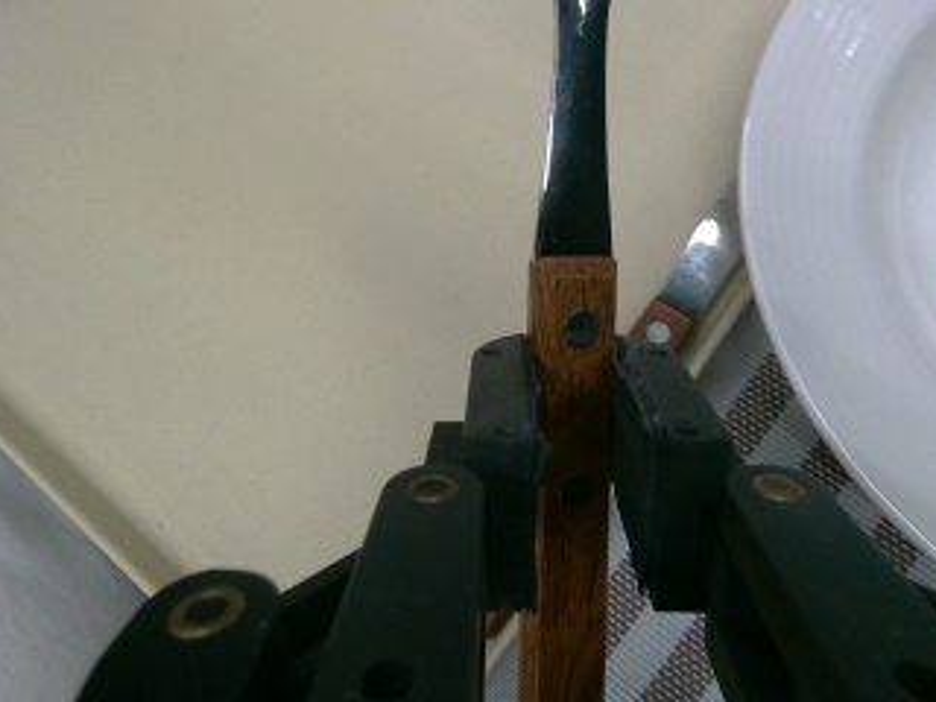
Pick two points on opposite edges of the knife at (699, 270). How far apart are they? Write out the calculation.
True span ≈ 1.4 cm
Edges: (679, 258), (724, 286)
Span in pixels = sqrt((724 - 679)^2 + (286 - 258)^2) = 53 px
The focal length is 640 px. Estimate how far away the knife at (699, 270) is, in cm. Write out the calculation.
Depth = focal length * true span / span in pixels = 640 * 1.4 / 53 = 16.9 cm
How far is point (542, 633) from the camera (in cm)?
9.4
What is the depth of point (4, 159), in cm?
22.7
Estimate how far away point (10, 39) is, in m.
0.239
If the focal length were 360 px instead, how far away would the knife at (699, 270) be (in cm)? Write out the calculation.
Depth = focal length * true span / span in pixels = 360 * 1.4 / 53 = 9.5 cm
